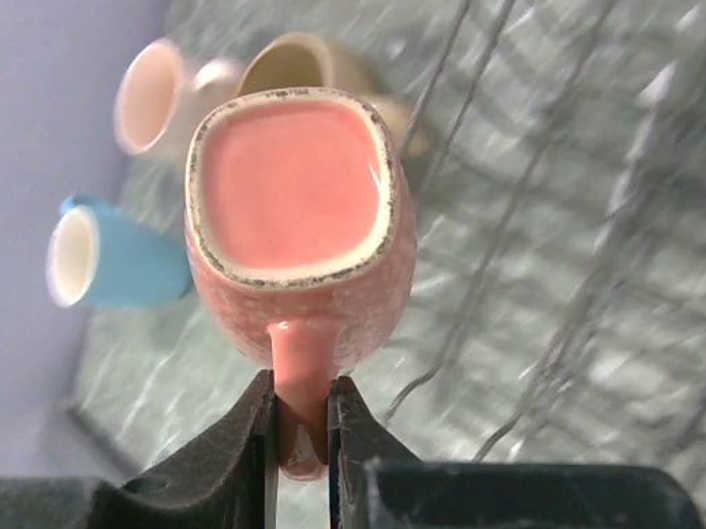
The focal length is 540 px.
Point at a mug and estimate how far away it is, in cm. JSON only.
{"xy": [109, 261], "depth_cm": 43.9}
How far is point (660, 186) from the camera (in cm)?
27.4
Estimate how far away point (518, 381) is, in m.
0.314
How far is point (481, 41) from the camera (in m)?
0.343
